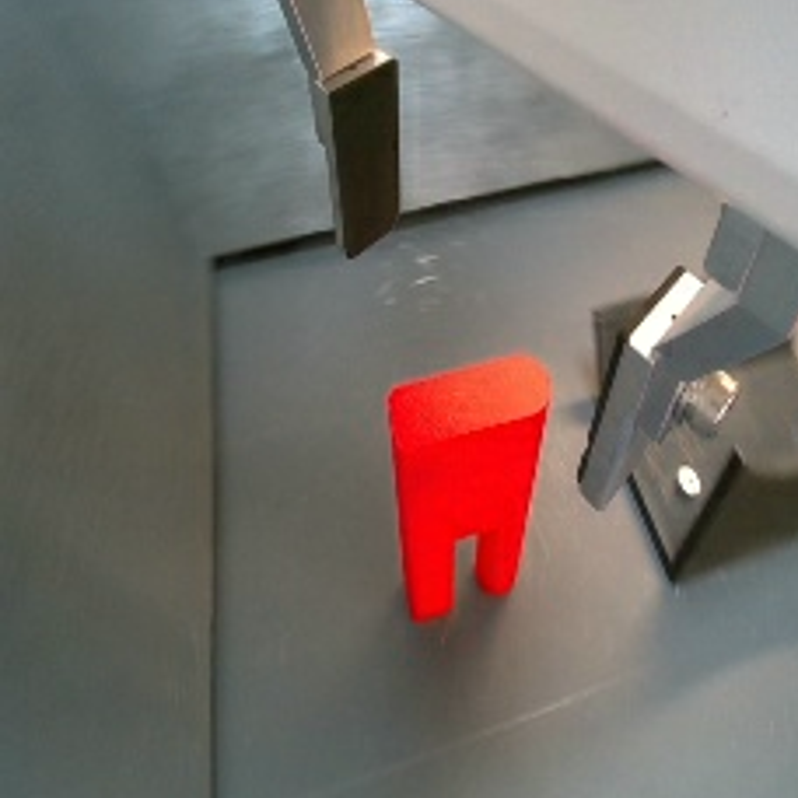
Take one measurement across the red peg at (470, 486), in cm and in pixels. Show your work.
Physical size: about 5.0 cm
Endpoints: (396, 493), (532, 481)
Apparent size = sqrt((532 - 396)^2 + (493 - 481)^2) = 137 px
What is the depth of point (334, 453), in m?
0.291
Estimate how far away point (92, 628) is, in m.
0.200
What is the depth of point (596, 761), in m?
0.221
